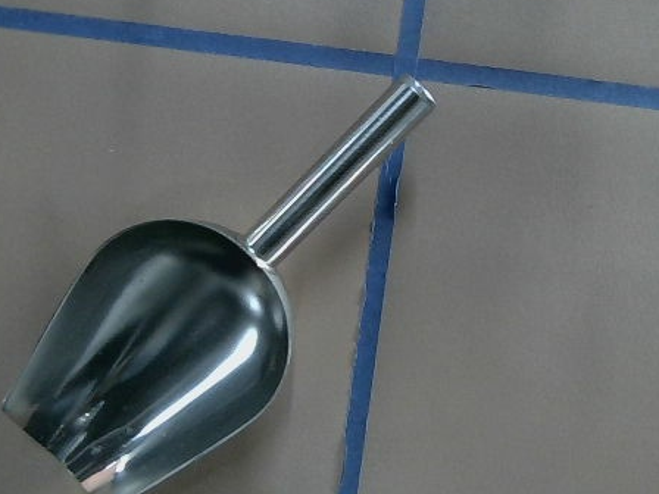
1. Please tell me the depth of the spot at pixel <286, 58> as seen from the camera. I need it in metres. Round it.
0.33 metres
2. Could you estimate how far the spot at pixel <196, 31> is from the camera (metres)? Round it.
0.33 metres
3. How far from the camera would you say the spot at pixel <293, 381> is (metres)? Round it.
0.33 metres
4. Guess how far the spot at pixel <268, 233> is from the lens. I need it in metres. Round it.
0.28 metres
